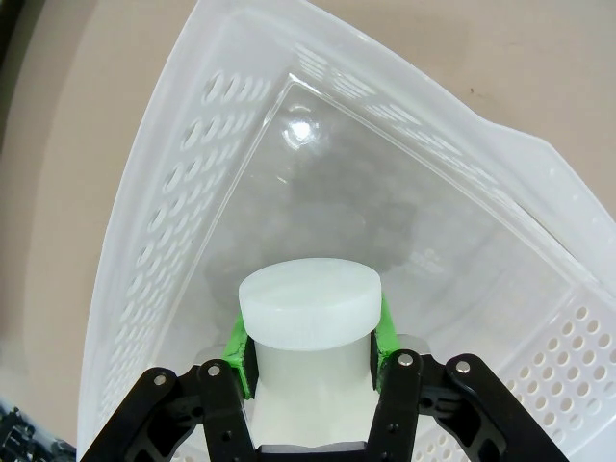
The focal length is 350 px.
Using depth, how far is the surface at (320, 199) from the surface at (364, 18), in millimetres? About 75 mm
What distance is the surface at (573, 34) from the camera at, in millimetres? About 102 mm
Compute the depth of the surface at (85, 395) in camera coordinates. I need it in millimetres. About 110 mm
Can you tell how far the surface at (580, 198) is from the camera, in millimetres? About 61 mm
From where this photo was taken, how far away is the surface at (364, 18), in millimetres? About 112 mm
